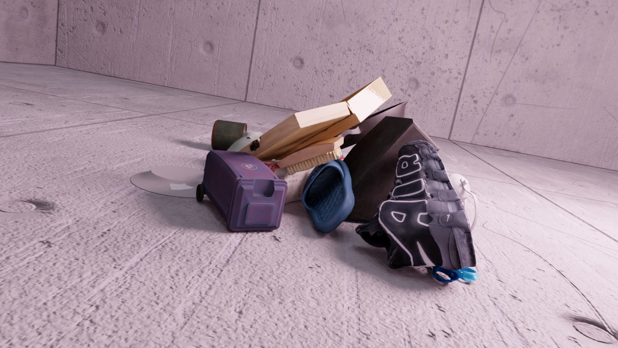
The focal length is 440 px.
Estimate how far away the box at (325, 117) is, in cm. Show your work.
Edge pixels: (239, 151), (388, 89)
Real size across the view ≈ 30.3 cm
Apparent size = √((388 − 239)² + (151 − 89)²) = 161 px
Distance = focal length × real size / apparent size = 440 × 30.3 / 161 = 82.8 cm
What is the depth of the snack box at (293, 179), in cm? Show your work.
Edge pixels: (269, 166), (316, 166)
Real size across the view ≈ 9.5 cm
Apparent size = 316 − 269 = 47 px
Distance = focal length × real size / apparent size = 440 × 9.5 / 47 = 88.9 cm
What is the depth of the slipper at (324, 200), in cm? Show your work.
Edge pixels: (329, 162), (329, 232)
Real size across the view ≈ 12.0 cm
Apparent size = 232 − 162 = 70 px
Distance = focal length × real size / apparent size = 440 × 12.0 / 70 = 75.4 cm
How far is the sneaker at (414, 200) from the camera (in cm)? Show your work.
Edge pixels: (415, 141), (415, 266)
Real size across the view ≈ 18.8 cm
Apparent size = 266 − 141 = 125 px
Distance = focal length × real size / apparent size = 440 × 18.8 / 125 = 66.2 cm
